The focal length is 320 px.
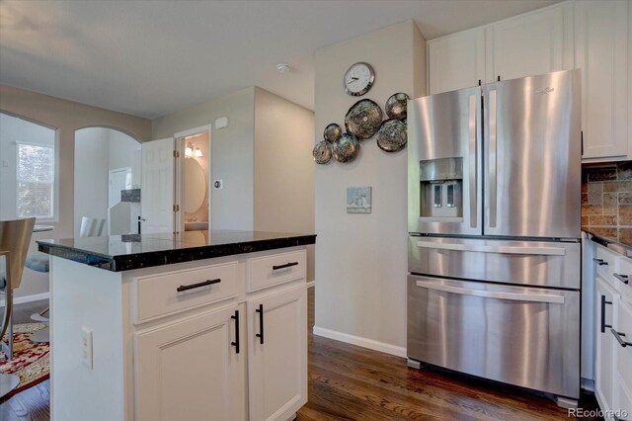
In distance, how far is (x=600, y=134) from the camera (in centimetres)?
202

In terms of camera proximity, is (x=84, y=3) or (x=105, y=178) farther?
(x=105, y=178)

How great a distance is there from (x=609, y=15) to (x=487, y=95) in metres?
0.98

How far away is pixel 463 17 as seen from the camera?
2.33 metres

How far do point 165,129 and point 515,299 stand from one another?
192 inches

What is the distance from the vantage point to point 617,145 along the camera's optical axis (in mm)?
1969

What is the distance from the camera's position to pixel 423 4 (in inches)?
86.7

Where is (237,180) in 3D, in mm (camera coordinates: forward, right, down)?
(3889, -952, -365)

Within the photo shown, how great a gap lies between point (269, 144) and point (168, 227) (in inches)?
71.8

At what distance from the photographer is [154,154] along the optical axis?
4.54 m

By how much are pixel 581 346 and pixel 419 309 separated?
2.85 feet

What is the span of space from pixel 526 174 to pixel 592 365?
112 centimetres

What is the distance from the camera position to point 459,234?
201cm

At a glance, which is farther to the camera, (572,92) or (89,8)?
(89,8)

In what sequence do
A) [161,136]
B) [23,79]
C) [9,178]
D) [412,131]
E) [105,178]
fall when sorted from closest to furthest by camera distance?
1. [412,131]
2. [23,79]
3. [161,136]
4. [9,178]
5. [105,178]

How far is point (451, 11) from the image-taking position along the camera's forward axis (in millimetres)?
2270

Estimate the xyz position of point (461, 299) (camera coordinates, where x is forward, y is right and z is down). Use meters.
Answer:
(1.99, 0.90, 0.55)

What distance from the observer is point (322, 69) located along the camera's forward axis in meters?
2.84

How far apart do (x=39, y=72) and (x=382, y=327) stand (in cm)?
416

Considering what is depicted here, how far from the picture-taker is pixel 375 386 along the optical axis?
197 centimetres

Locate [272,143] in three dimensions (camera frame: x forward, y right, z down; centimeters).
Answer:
(395, -54, -82)

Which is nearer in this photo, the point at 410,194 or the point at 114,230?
the point at 410,194

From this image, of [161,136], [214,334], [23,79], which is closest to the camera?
[214,334]
